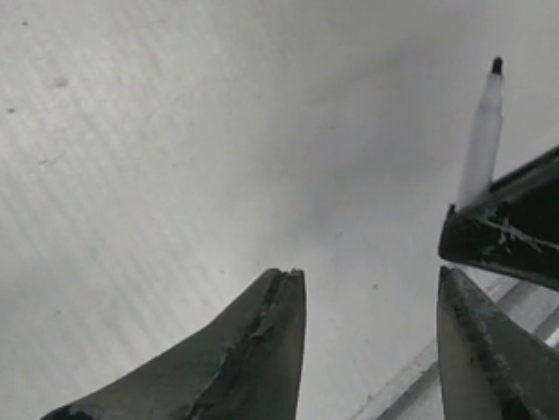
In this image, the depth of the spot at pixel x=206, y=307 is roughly 10.2 in.
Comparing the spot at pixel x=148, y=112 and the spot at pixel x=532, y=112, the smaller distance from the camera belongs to the spot at pixel x=148, y=112.
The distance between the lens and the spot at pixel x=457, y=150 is 12.6 in.
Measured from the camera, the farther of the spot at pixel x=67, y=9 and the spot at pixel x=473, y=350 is the spot at pixel x=67, y=9.
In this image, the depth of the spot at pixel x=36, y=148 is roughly 9.1 in.
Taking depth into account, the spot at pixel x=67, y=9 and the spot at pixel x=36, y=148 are 1.8 in apart.
